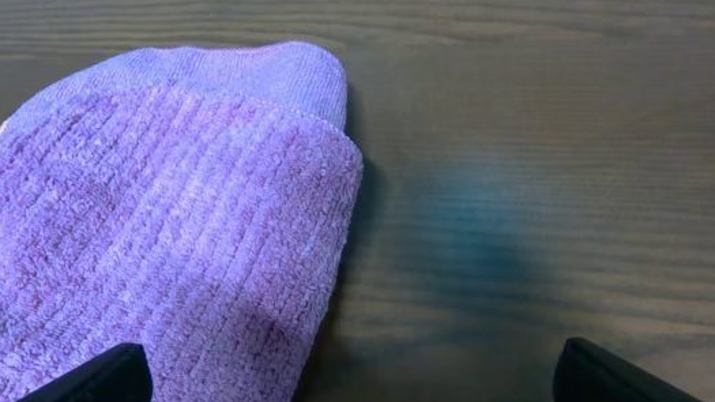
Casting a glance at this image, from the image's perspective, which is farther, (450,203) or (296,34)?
(296,34)

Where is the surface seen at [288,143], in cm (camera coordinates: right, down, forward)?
(-2.6, -2.1, 16.3)

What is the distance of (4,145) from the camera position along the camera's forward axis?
161 millimetres

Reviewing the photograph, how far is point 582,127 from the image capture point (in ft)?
0.775

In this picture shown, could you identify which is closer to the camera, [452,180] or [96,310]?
[96,310]

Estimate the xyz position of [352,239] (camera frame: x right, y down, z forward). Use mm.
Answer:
(-3, 18, 209)

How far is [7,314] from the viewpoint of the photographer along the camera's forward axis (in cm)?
14.8

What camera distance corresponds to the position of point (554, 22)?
0.283m

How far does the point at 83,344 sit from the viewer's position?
14.1 cm

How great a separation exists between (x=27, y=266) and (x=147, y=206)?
46mm

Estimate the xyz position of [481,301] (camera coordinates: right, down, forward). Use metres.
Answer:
(0.053, 0.043, 0.190)

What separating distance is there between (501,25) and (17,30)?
35.0cm

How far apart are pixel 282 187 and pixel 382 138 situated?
0.316 ft

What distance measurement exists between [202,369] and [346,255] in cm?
8.3

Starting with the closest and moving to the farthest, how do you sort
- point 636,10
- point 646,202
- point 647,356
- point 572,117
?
point 647,356
point 646,202
point 572,117
point 636,10

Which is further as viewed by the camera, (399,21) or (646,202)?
(399,21)

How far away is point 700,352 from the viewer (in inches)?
6.83

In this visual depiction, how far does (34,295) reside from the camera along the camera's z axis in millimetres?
150

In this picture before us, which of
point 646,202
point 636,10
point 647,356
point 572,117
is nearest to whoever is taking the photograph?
point 647,356

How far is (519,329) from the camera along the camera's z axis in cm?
18.2

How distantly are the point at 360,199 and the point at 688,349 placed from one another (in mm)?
148

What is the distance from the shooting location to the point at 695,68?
0.254 metres

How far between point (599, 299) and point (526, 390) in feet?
0.169
